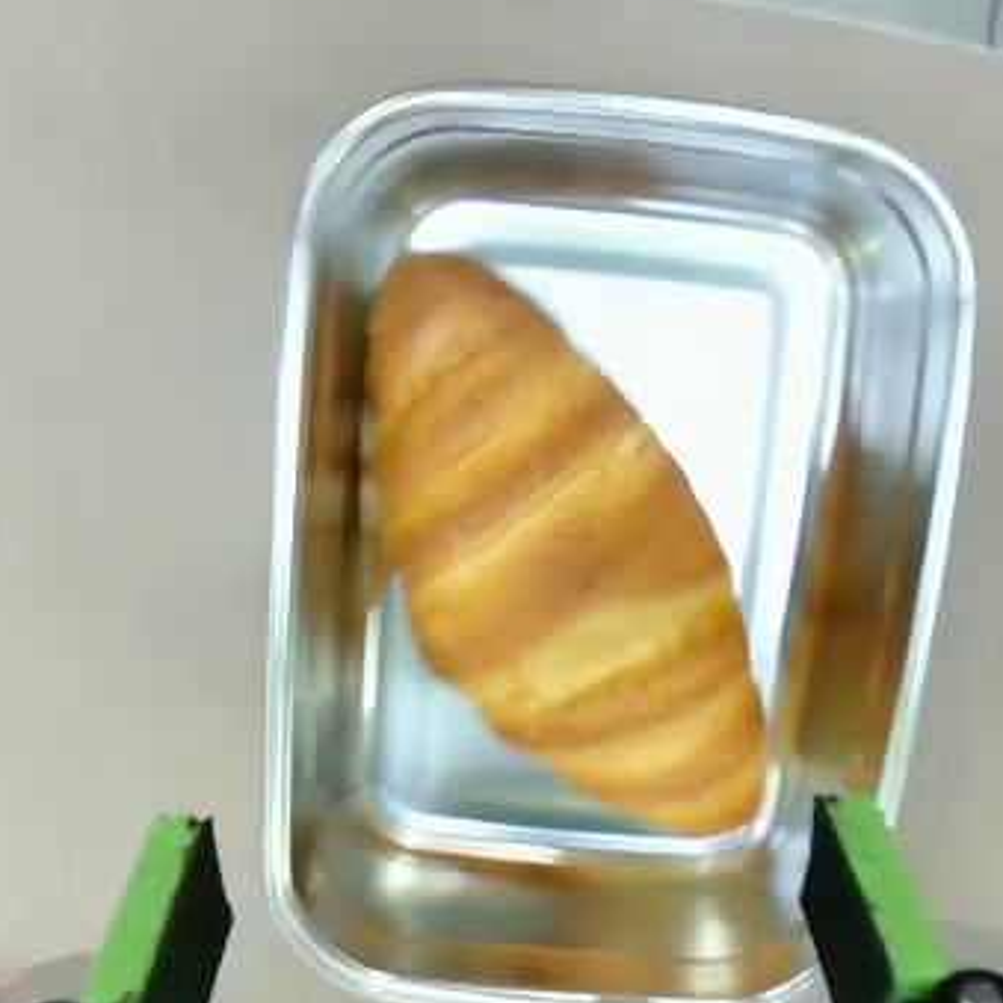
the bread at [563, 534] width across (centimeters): 6.3
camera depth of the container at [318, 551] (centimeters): 21.6
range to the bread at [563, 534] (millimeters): 205
